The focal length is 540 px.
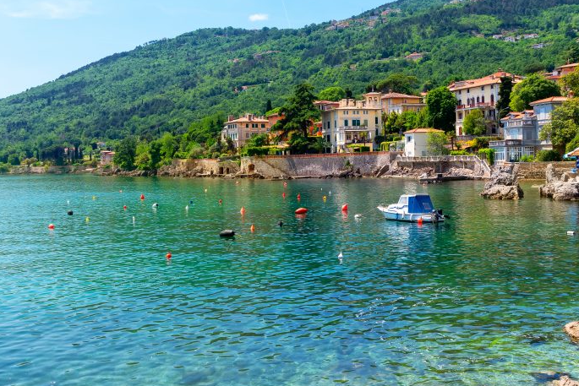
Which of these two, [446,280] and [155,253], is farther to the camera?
[155,253]

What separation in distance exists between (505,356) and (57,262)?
25463mm

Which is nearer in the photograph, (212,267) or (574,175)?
(212,267)

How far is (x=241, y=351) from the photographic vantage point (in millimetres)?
15976

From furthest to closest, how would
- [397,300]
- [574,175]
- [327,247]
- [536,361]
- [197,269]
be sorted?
[574,175], [327,247], [197,269], [397,300], [536,361]

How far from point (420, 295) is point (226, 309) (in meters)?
7.79

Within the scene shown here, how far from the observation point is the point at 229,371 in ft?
47.8

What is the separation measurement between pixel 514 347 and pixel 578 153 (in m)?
59.2

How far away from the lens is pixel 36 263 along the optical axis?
31.4m

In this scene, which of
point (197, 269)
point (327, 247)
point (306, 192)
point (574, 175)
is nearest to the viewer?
point (197, 269)

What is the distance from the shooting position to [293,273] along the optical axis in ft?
87.2

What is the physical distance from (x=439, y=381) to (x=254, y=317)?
7.73 m

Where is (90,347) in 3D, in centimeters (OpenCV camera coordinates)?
(-617, 480, 1690)

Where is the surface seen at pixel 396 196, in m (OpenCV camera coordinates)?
(13.06, 0.44, 65.57)

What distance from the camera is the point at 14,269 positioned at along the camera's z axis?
29.7 metres

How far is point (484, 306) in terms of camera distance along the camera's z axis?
779 inches

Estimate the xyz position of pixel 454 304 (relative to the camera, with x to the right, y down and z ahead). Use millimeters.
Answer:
(6254, 4238, 20193)

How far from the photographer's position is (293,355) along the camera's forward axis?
1560cm

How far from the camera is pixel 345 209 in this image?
53.0 m

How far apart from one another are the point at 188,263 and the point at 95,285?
552 centimetres

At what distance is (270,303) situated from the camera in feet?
69.4

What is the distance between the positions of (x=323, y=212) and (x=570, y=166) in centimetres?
4206
